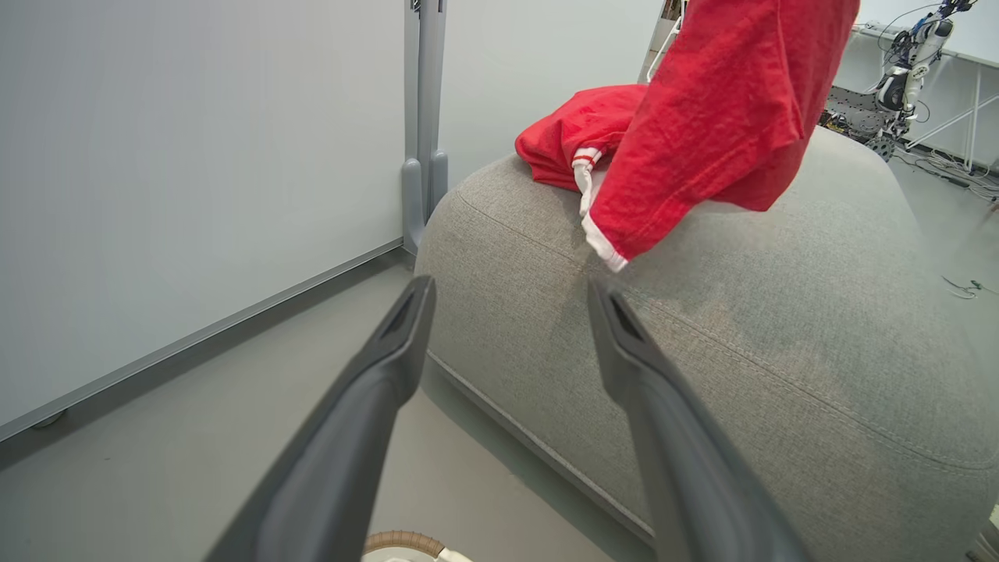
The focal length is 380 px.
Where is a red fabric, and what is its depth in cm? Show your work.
Position in the image: (727, 118)
Opposite edges: (651, 84), (800, 158)
Apparent size = √((800 - 651)² + (158 - 84)²) = 166 px
True size ≈ 10.8 cm
Distance = focal length · true size / apparent size = 380 · 10.8 / 166 = 24.7 cm
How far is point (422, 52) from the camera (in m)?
0.60
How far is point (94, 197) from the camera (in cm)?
35.9
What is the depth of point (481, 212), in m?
0.40
